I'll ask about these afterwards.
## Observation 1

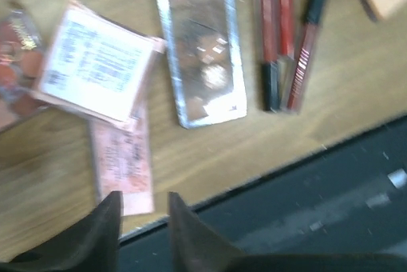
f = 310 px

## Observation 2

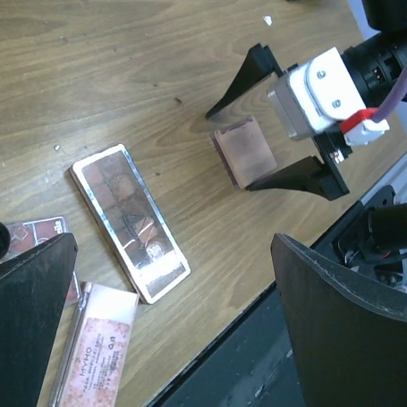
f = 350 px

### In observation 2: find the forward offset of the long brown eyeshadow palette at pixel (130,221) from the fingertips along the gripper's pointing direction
9.0 cm

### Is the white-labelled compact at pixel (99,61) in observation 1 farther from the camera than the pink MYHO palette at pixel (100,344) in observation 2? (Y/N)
N

